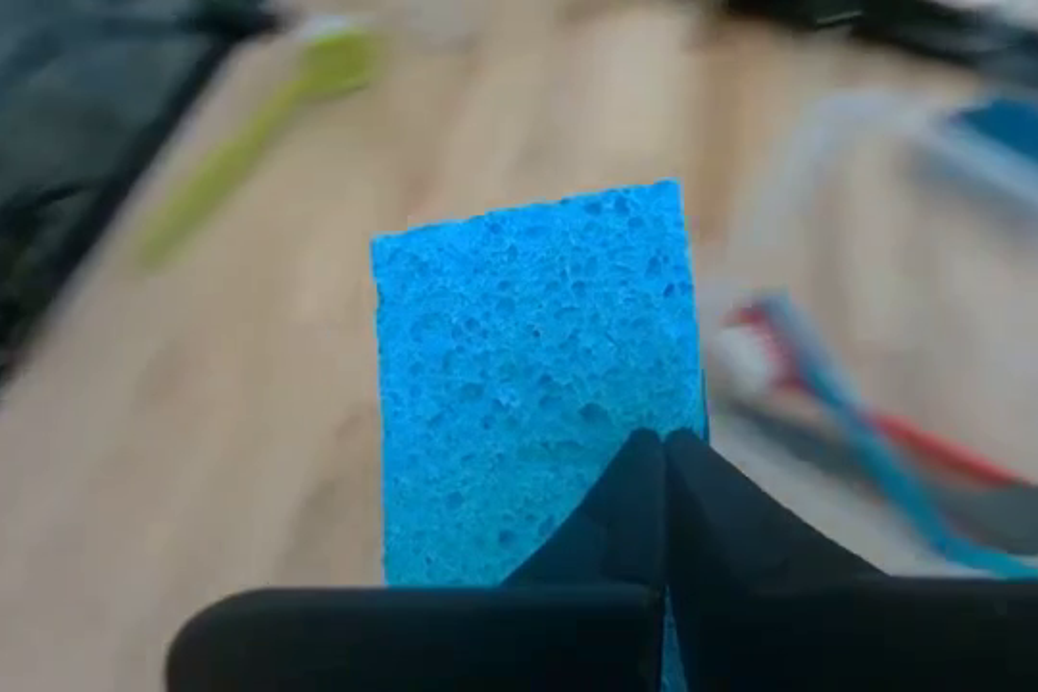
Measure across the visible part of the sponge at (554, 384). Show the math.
True size ~ 5.9 cm
Edge pixels: (382, 401), (700, 371)
Apparent size = sqrt((700 - 382)**2 + (401 - 371)**2) = 319 px
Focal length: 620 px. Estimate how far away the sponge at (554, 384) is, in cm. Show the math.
Depth = focal length * true size / apparent size = 620 * 5.9 / 319 = 11.5 cm
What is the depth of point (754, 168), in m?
0.440
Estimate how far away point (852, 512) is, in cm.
33.1
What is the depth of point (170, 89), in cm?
38.2
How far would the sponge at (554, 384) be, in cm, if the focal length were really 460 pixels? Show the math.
Depth = focal length * true size / apparent size = 460 * 5.9 / 319 = 8.5 cm
